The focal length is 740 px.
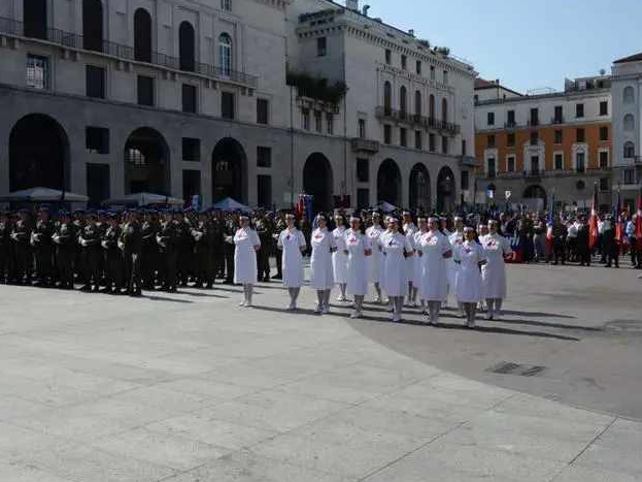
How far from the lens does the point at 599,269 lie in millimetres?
26181

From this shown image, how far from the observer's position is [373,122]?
59.7 meters

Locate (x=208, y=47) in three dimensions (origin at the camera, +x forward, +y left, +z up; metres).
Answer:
(45.60, 6.78, 11.68)

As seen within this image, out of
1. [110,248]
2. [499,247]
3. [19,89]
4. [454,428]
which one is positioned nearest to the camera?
[454,428]

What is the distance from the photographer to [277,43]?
50.5 m

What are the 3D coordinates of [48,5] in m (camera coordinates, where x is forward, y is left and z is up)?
(36.88, 13.13, 11.37)

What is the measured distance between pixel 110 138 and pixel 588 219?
79.6 feet

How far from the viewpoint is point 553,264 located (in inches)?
1142

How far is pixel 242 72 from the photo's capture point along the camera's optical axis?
156 feet

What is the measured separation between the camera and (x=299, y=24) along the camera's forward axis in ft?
189

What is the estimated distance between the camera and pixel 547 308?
51.3ft

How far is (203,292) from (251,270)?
11.5 ft

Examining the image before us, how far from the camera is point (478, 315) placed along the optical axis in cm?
1474

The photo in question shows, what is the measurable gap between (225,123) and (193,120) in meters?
2.66

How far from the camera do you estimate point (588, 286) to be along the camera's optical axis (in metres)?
20.1

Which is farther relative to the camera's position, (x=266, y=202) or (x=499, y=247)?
(x=266, y=202)

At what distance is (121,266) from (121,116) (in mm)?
23355

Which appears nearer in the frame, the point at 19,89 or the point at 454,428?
the point at 454,428

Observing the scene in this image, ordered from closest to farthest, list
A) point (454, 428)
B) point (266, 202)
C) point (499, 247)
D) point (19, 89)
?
point (454, 428), point (499, 247), point (19, 89), point (266, 202)

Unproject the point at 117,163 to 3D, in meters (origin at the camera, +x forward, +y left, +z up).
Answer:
(39.52, 10.55, 4.03)

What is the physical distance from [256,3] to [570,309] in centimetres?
3882

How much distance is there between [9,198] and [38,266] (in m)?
13.3

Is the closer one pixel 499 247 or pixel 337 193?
pixel 499 247
